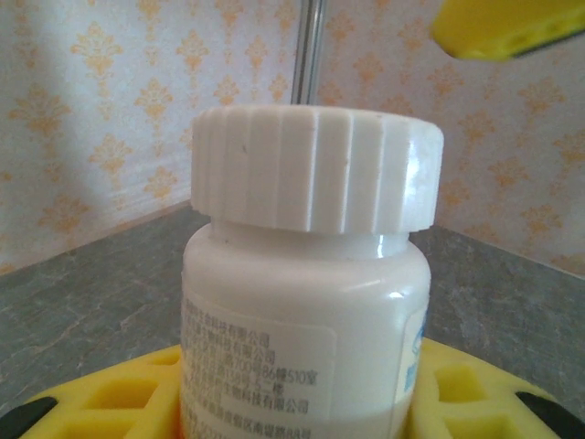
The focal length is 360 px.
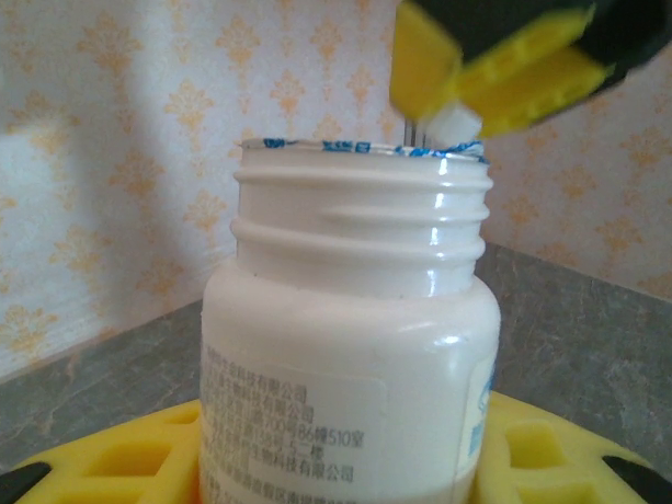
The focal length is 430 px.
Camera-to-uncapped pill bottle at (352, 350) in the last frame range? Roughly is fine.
About 5 cm from the camera.
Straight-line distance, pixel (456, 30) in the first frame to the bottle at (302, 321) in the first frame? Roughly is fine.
roughly 13 cm
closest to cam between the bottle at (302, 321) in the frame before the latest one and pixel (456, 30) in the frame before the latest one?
The bottle at (302, 321) in the frame before the latest one is closer to the camera.
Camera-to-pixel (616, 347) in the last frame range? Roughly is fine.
Approximately 45 cm.
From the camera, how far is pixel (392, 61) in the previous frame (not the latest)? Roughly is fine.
Its depth is about 64 cm.
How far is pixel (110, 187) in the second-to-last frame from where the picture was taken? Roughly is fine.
Close to 48 cm.
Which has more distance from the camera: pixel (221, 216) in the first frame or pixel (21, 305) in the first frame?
Pixel (21, 305) in the first frame is farther.
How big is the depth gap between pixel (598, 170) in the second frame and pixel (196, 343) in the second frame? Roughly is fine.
by 15 cm
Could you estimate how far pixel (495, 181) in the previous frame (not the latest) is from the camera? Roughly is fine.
61 cm, roughly.
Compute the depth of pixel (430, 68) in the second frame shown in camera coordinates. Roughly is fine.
That's 15 cm.
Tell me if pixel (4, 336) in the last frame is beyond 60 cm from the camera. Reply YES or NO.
NO
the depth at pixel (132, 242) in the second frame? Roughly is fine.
Close to 47 cm.
